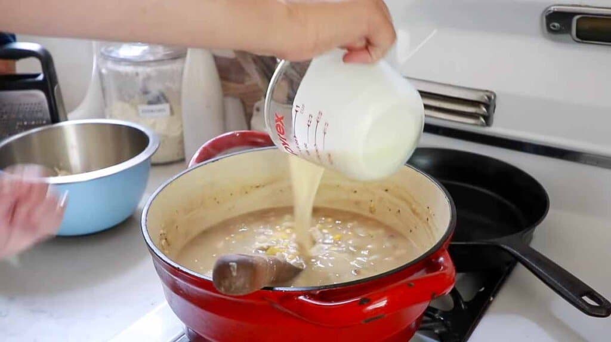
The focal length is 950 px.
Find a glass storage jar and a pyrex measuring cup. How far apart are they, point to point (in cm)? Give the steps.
Glass storage jar: pixel (145, 90), depth ≈ 117.3 cm
Pyrex measuring cup: pixel (344, 114), depth ≈ 73.6 cm
Difference across the image ≈ 23.4 cm
Depth difference = 117.3 − 73.6 = 43.7 cm
Straight-line distance = √(difference across the image² + depth difference²) = √(23.4² + 43.7²) = 49.6 cm
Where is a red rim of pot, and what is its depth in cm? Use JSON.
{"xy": [258, 145], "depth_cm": 98.6}
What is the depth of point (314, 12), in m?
0.71
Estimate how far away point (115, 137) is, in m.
1.11
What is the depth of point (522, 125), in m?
0.96
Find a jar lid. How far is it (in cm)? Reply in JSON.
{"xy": [141, 52], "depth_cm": 118.1}
